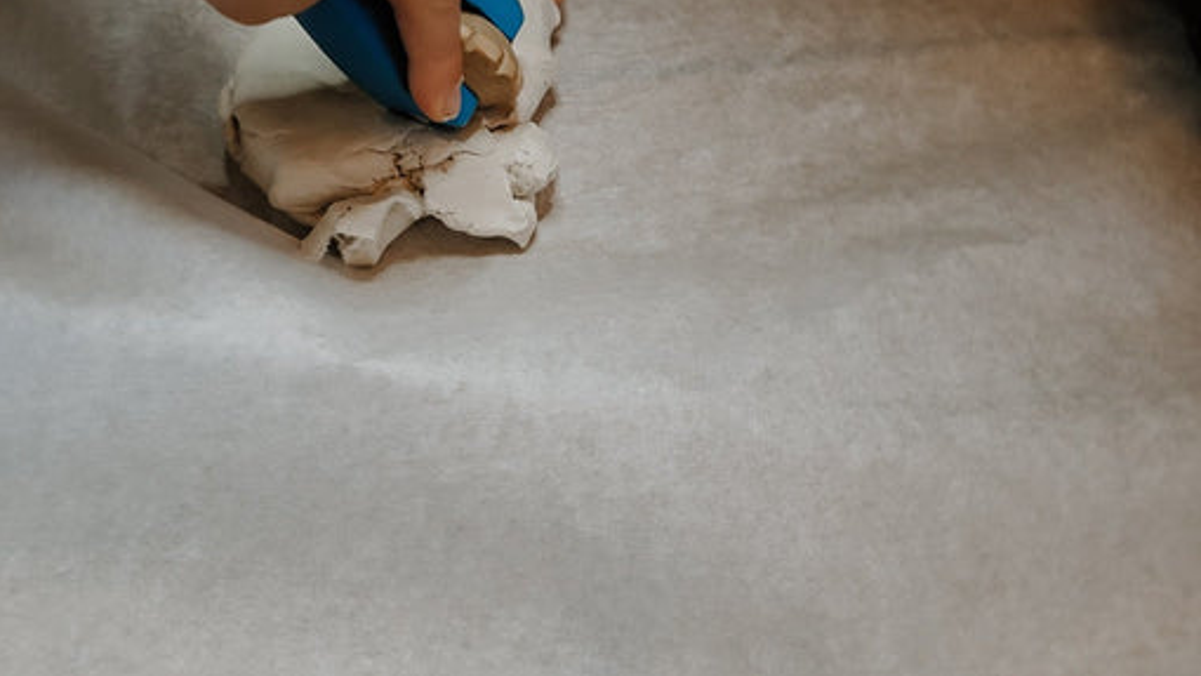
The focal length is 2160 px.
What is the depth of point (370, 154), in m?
0.649
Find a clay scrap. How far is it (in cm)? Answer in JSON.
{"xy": [389, 149], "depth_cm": 65.1}
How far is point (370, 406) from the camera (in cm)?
58.3
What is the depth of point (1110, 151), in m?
0.693
